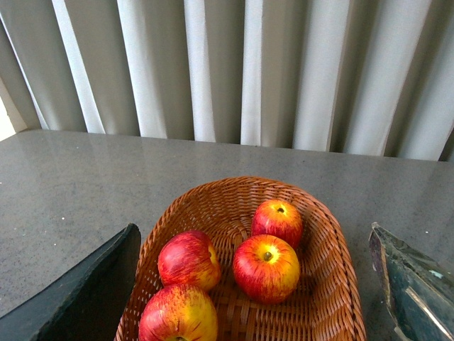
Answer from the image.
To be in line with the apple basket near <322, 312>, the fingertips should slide 95 millimeters to the right.
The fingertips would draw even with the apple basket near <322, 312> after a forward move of 112 millimeters.
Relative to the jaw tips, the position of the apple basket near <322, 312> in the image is lower.
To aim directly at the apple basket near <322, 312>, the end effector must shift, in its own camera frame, down.
